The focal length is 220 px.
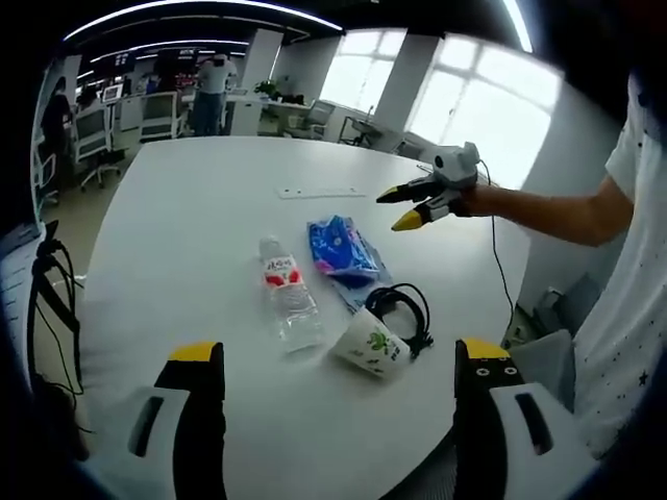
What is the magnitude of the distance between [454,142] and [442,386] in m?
2.798

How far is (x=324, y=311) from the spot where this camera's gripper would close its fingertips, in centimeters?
18.9

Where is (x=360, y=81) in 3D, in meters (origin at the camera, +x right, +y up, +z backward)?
(0.373, 2.969, -3.108)

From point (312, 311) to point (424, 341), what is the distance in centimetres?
18.7

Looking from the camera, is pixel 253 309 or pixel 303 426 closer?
pixel 303 426

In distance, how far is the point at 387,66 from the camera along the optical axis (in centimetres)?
260.8

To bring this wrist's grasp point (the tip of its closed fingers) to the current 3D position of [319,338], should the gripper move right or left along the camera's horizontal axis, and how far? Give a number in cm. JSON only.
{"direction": "left", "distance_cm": 2.4}

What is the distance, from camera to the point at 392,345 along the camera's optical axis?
0.230 meters

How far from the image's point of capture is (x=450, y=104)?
2.095 metres

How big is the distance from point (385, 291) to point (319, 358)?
152 mm

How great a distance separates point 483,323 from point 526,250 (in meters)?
1.062

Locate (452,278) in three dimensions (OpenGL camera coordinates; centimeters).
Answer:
(27.5, -7.6, -47.8)

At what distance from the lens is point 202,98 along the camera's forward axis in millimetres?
1739

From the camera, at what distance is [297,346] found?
0.814 feet

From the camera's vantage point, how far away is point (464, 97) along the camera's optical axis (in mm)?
1917

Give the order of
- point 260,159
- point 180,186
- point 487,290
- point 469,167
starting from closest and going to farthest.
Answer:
point 469,167 < point 180,186 < point 487,290 < point 260,159

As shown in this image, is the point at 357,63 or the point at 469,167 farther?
the point at 357,63

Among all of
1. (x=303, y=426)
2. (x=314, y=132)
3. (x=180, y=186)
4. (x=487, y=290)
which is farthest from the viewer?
(x=314, y=132)

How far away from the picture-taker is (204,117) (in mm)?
1928

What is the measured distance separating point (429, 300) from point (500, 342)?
0.211m

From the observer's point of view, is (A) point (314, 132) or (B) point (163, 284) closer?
(B) point (163, 284)

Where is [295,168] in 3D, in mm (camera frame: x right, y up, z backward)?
(-147, 266, -694)

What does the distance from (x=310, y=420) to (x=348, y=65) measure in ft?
15.705

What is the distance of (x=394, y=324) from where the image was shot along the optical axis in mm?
325

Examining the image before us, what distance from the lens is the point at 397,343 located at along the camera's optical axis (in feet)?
0.774

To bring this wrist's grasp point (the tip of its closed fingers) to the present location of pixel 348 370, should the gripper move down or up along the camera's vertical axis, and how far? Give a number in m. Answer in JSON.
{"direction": "down", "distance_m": 0.105}

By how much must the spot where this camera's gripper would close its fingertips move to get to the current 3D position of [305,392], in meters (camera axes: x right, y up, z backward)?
(-0.035, -0.114, -0.085)
